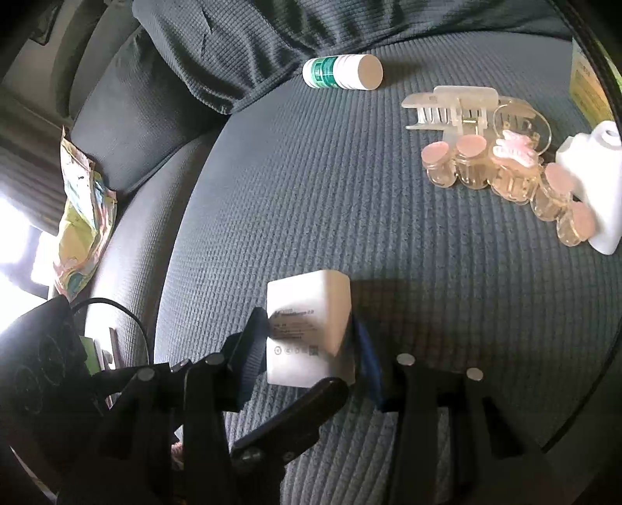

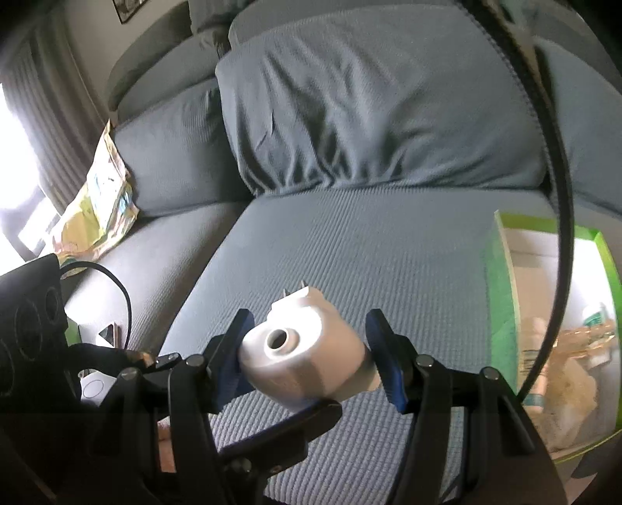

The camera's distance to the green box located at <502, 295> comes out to 19 cm.
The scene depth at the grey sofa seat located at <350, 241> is 36 cm.
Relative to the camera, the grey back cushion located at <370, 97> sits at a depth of 32 cm.
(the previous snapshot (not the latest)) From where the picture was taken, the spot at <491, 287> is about 9 cm away.
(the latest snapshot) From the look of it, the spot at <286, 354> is 8 cm from the camera.
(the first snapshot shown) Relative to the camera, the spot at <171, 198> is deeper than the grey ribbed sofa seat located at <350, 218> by 20 cm.
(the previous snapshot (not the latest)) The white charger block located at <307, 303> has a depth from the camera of 11 cm.
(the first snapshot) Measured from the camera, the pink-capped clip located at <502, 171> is 8 cm away.
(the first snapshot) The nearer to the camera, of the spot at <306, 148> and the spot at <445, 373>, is the spot at <445, 373>.
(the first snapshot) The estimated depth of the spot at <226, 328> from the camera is 17 cm.
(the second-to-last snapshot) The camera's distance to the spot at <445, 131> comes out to 10 cm.
